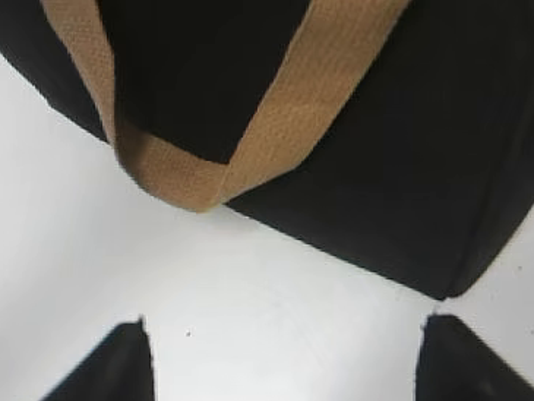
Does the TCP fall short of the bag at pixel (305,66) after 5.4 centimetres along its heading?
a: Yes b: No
a: Yes

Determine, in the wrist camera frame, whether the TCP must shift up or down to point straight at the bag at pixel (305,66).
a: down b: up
b: up

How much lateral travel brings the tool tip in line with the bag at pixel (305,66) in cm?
0.8 centimetres to the right.

